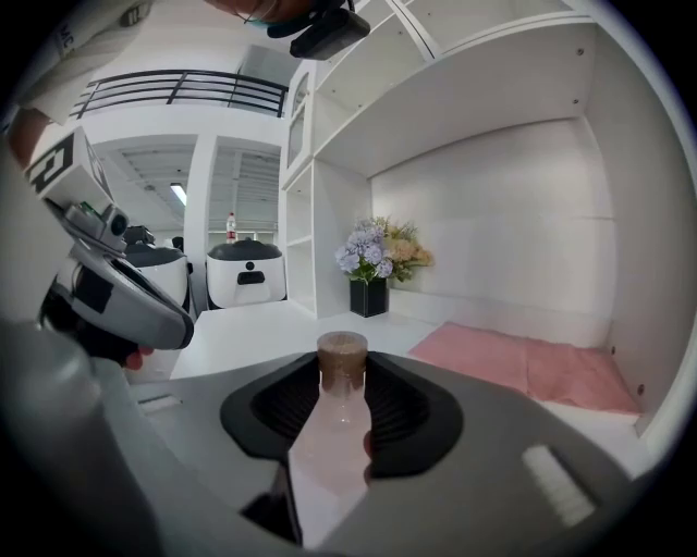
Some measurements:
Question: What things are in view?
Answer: Flowers in a black pot, a folded pink cloth, white shelves, a bottle with a red label, white machines, a black railing, a hand-held device and something brownish and clear in the gripper.

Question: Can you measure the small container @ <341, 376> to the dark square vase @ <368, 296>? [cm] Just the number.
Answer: 39.5

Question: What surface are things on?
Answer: A white desk with shelves

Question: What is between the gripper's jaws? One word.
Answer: Bottle

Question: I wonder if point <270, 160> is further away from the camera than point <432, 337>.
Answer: yes

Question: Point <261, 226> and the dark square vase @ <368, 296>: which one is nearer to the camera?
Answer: dark square vase @ <368, 296>

